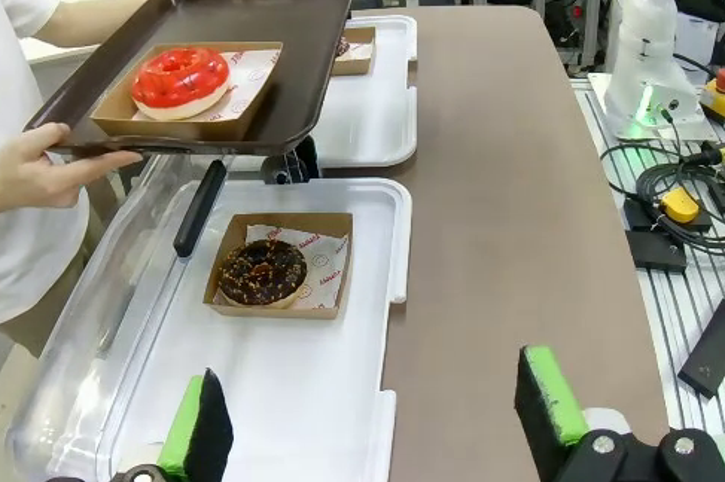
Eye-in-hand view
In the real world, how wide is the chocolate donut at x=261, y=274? 92 mm
